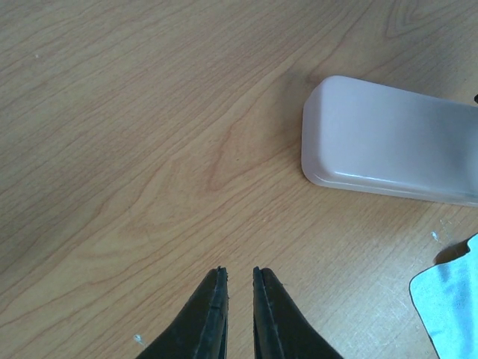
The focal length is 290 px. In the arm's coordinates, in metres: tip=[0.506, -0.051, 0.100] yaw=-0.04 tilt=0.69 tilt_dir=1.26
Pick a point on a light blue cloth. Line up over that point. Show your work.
Light blue cloth: pixel (444, 292)
Where the gripper would land: (210, 269)
Error right in the image ≈ 0.169 m
Error up in the image ≈ -0.020 m
Image right, in the arm's axes = (cos(yaw), sin(yaw)) = (cos(-0.04), sin(-0.04)) = (0.999, -0.040)
Image up, in the arm's axes = (-sin(yaw), cos(yaw)) = (0.040, 0.999)
Move = error right · image right + error up · image up = 0.169 · (0.999, -0.040) + (-0.020) · (0.040, 0.999) = (0.168, -0.027) m
Target = tip + move = (0.506, -0.051) + (0.168, -0.027) = (0.674, -0.078) m
Length of the move = √(0.168² + (-0.027)²) = 0.170 m
Already lined up (within 0.02 m)? 0.170 ≥ 0.02, so no
